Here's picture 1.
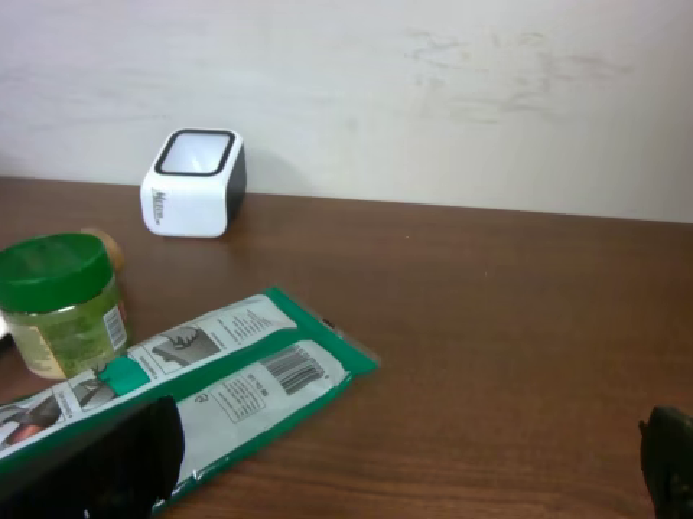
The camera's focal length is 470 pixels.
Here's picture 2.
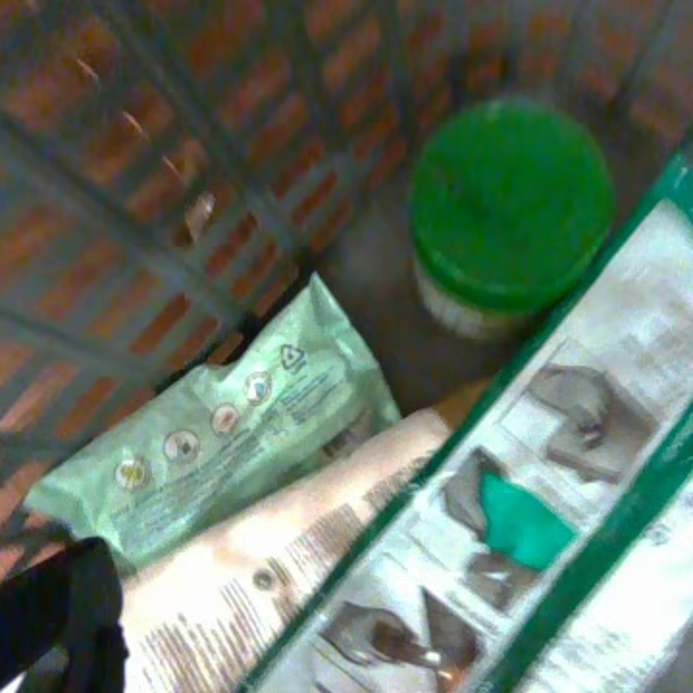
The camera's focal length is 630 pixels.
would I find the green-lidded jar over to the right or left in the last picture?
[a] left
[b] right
[b]

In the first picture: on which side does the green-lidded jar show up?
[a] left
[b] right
[a]

